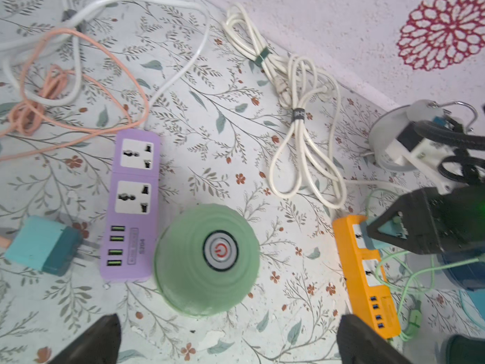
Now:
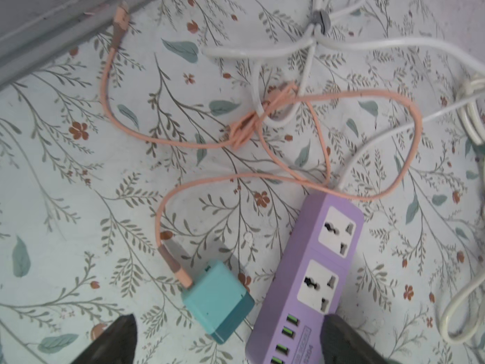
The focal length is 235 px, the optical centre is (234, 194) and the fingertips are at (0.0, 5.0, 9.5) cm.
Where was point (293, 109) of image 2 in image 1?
[75, 87]
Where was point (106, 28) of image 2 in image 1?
out of view
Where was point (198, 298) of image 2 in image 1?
[17, 248]
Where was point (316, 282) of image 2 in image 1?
[131, 195]
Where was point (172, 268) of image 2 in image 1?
out of view
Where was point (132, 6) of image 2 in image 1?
out of view
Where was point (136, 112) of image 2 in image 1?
out of view
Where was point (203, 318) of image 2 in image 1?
[27, 260]
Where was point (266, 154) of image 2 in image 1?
[64, 128]
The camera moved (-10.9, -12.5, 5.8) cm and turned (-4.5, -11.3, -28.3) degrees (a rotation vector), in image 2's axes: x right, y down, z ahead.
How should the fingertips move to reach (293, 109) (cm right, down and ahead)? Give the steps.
Same point in image 1: (75, 87)
Lens distortion: small
With the camera's turn undone = (75, 87) rotated by (4.5, 11.3, 28.3) degrees = (196, 24)
Parallax in x = 196 - 293 = -97 px
Pixels from centre = 196 - 234 = -38 px
Depth = (focal length * move right - pixels from centre * move ahead) / parallax = (235 * (-10.9) - (-38) * 5.8) / (-97) = (-2561.5 - (-220.4)) / (-97) = -2341.1 / (-97) = 24.1 cm
Right of the camera ≈ 6.0 cm
Down from the camera ≈ -8.3 cm
From the fingertips = (right, down, depth) - fingertips = (6.0, -8.3, 24.1) - (0.0, 5.0, 9.5) = (6.0, -13.3, 14.6) cm
Between the fingers? no
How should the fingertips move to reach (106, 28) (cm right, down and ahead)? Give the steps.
Same point in image 1: out of view, so can't triangulate
Depth by eye ≈ 19.8 cm
Right of the camera ≈ -10.8 cm
Down from the camera ≈ -13.1 cm
From the fingertips = (right, down, depth) - fingertips = (-10.8, -13.1, 19.8) - (0.0, 5.0, 9.5) = (-10.8, -18.1, 10.3) cm
Between the fingers? no
